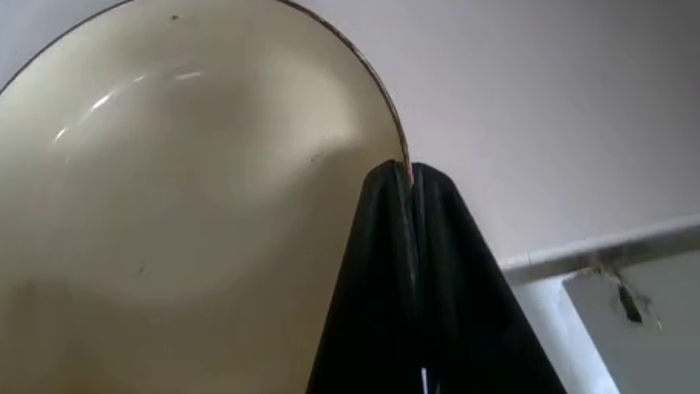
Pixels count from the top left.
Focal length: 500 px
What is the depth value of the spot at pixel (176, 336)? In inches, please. 7 in
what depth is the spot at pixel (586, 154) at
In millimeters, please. 173 mm
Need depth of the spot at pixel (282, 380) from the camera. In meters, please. 0.15 m
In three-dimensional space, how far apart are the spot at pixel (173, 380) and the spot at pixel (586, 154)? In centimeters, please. 16 cm
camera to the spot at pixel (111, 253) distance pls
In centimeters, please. 17 cm
